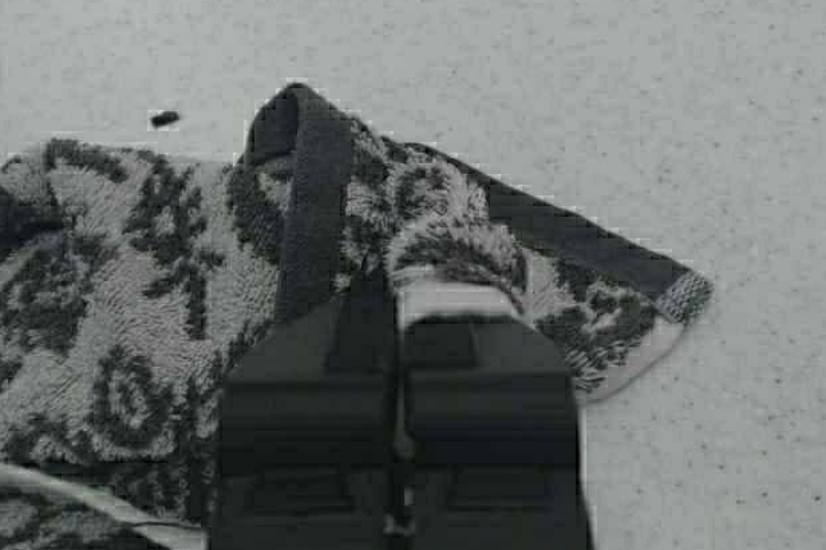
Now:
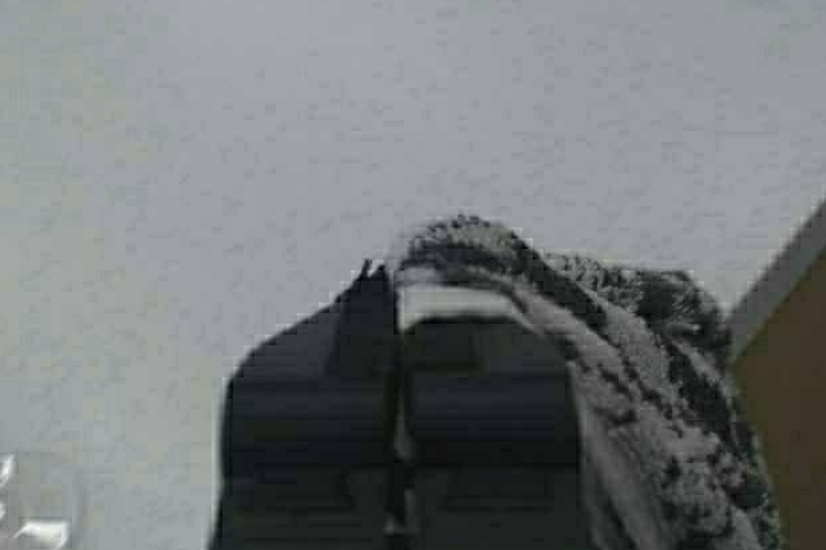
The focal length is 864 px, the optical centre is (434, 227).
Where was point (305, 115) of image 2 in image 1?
out of view
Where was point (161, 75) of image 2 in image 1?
out of view
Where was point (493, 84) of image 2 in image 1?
out of view
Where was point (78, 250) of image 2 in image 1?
[324, 0]
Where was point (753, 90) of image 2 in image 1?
out of view
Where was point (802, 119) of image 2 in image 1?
out of view
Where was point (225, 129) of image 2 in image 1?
out of view
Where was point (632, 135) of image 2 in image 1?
out of view
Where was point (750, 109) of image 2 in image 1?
out of view
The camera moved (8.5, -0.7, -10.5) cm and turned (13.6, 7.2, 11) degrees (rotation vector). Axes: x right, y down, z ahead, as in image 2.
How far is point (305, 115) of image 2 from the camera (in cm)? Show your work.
Same point in image 1: out of view, so can't triangulate
Depth ≈ 46.9 cm
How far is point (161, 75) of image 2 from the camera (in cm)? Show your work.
Same point in image 1: out of view, so can't triangulate
Depth ≈ 54.0 cm
